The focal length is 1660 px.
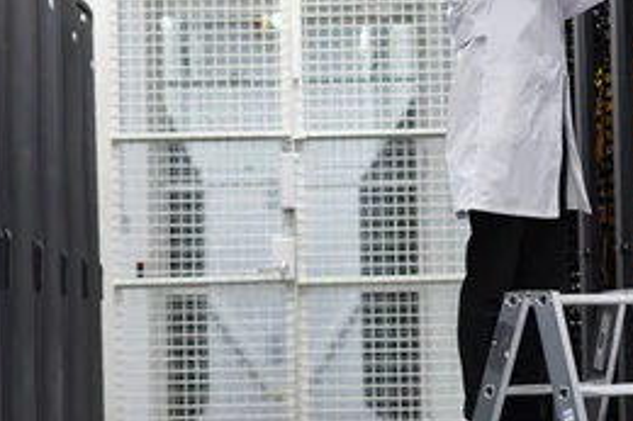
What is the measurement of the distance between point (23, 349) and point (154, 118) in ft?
9.34

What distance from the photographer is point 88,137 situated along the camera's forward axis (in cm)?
615

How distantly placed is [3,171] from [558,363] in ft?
4.77

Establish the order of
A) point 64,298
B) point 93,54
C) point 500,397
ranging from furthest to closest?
1. point 93,54
2. point 64,298
3. point 500,397

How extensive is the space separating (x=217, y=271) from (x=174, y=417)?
2.10 ft

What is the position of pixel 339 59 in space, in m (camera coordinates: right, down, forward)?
(0.10, -0.64, 7.05)

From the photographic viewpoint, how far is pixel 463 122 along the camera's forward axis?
15.0 feet

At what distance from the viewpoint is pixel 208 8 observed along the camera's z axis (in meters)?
7.06

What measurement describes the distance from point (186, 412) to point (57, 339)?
6.64 feet

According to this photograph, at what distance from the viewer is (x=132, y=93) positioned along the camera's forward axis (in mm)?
7010

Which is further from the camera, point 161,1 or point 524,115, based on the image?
point 161,1

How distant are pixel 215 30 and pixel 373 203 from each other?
1.00m

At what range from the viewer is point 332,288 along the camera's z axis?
22.9 feet

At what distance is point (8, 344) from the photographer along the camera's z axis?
4136 mm

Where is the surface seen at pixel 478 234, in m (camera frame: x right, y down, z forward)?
(0.44, 0.07, 4.51)

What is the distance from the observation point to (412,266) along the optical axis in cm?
702

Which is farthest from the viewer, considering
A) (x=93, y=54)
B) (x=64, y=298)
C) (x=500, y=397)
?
(x=93, y=54)

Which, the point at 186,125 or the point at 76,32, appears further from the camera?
the point at 186,125

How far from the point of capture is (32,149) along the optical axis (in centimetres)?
455

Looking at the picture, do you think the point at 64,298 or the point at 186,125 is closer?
the point at 64,298

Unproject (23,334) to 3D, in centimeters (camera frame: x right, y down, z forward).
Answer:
(-77, 32, 429)

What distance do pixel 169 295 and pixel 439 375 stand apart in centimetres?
118

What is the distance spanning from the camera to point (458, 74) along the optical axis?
15.2 feet
